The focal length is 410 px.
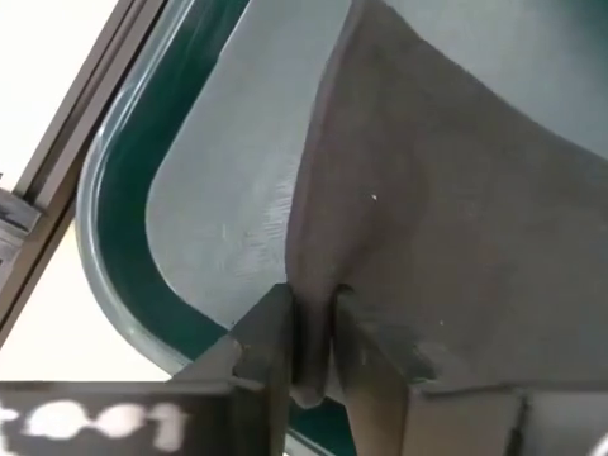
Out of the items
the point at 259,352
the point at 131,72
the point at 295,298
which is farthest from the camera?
the point at 131,72

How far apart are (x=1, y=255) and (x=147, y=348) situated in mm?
81

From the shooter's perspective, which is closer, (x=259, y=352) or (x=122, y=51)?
(x=259, y=352)

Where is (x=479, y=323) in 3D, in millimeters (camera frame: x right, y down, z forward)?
(64, 35, 153)

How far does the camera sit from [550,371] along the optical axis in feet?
0.500

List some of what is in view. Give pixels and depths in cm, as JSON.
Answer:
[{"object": "napkin", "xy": [479, 217], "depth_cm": 15.5}]

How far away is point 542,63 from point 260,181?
0.126 m

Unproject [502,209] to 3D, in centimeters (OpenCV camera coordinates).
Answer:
(7.3, -0.7, 15.5)

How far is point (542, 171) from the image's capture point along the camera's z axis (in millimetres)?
156

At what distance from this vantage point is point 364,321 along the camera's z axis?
82mm

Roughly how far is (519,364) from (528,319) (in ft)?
0.054

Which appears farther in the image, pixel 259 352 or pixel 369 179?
pixel 369 179

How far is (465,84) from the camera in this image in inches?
6.43

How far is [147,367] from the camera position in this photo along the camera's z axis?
6.96 inches

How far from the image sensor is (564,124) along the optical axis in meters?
0.168

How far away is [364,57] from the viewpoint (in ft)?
0.523

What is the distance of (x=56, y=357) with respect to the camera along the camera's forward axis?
18.9cm
